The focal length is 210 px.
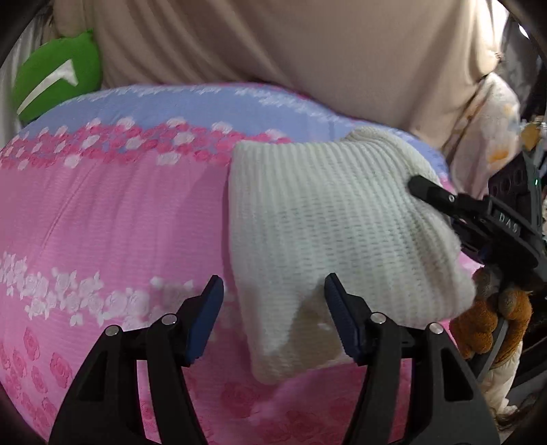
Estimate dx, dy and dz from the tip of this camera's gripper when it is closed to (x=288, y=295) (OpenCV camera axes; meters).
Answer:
(0.010, 0.011, 0.001)

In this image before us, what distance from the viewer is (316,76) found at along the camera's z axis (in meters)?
0.420

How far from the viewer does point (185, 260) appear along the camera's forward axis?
19.1 centimetres

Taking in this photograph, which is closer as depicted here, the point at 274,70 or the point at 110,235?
the point at 110,235

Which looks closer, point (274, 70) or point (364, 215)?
point (364, 215)

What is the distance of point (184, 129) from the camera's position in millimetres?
303

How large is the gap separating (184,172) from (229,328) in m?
0.197

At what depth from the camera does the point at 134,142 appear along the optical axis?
10.25 inches

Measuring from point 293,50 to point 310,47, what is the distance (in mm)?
42

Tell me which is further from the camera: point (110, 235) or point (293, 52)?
point (293, 52)

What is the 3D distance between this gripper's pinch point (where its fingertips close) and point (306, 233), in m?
0.040

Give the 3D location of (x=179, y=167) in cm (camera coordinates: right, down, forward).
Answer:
(-12.4, -7.7, 25.5)

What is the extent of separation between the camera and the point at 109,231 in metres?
0.178

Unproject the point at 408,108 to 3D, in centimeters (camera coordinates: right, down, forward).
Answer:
(39.5, -33.9, 45.1)

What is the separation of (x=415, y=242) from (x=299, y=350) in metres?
0.109

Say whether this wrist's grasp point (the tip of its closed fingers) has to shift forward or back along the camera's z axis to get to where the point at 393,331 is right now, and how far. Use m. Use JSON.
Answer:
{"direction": "back", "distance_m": 0.068}

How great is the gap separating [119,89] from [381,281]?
58.3 centimetres

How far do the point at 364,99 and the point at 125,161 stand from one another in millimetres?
560

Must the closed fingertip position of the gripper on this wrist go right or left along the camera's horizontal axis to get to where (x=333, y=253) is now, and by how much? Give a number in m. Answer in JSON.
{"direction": "right", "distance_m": 0.040}

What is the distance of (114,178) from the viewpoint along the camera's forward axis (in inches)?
8.49

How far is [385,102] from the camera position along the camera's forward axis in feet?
1.477

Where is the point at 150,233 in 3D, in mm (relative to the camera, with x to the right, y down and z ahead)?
(-128, 9, 194)

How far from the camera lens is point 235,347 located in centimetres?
15.5

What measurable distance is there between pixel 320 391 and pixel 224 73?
2.178 ft

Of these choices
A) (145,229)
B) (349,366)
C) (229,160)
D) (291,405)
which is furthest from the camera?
(229,160)

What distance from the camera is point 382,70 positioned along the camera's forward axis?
375mm

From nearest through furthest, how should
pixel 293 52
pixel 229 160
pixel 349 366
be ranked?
pixel 349 366, pixel 229 160, pixel 293 52
